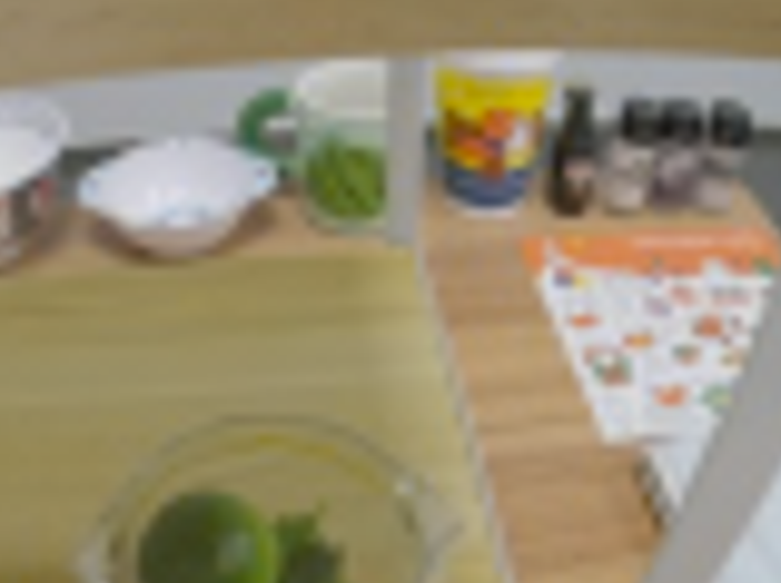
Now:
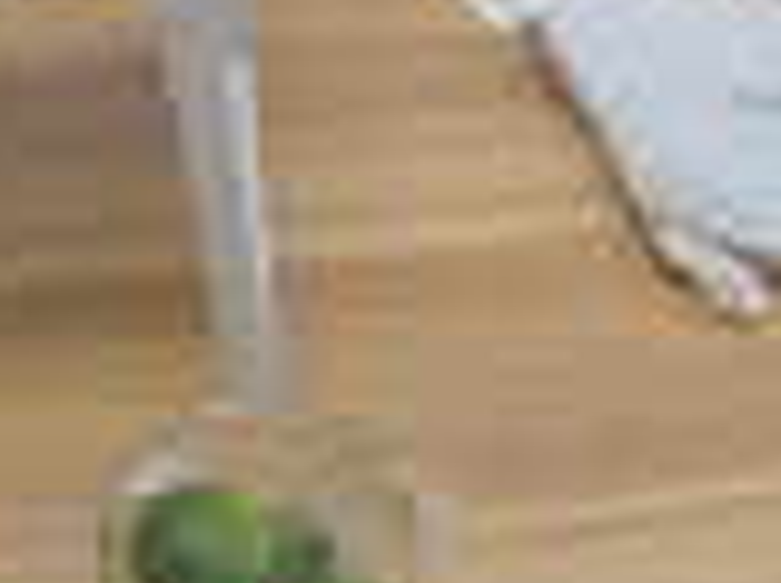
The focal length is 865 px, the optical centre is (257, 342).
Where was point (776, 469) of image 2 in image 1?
out of view
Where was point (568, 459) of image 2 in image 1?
out of view
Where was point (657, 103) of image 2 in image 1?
out of view
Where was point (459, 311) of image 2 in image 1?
out of view
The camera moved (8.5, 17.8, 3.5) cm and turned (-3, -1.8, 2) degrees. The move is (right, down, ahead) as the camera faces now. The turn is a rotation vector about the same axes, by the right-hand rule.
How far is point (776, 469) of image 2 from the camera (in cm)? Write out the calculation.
Match in image 1: out of view, so can't triangulate
Depth ≈ 20.1 cm
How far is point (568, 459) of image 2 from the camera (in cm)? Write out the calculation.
Match in image 1: out of view, so can't triangulate
Depth ≈ 21.4 cm
